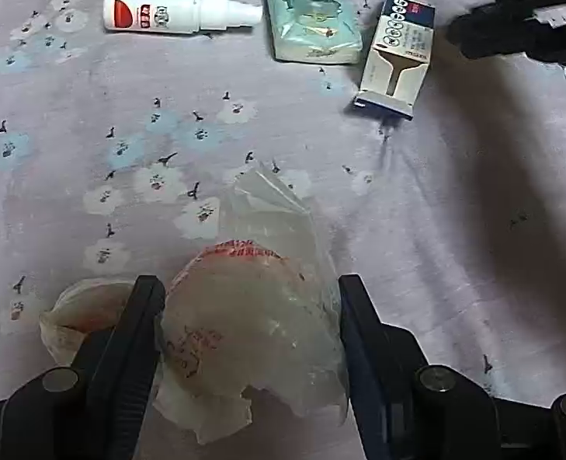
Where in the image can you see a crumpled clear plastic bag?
(252,346)

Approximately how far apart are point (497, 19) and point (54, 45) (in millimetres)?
260

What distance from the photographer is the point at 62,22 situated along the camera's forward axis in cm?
26.8

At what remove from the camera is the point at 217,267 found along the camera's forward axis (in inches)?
4.06

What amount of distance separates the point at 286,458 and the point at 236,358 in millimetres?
97

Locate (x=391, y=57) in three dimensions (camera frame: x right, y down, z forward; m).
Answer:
(0.064, -0.097, 0.256)

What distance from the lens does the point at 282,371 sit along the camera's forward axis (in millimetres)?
100

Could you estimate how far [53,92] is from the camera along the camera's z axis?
0.785ft

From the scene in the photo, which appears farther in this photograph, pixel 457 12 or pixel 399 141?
pixel 457 12

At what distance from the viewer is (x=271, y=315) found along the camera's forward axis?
3.93 inches

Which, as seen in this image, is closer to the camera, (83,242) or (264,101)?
(83,242)

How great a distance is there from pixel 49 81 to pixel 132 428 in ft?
0.75

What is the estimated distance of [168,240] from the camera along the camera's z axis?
8.33 inches

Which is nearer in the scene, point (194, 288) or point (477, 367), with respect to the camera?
point (194, 288)

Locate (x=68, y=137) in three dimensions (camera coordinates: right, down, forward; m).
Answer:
(-0.112, -0.046, 0.228)

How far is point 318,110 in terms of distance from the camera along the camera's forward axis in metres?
0.27

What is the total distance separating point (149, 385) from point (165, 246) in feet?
0.40

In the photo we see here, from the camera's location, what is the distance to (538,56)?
22.9 cm
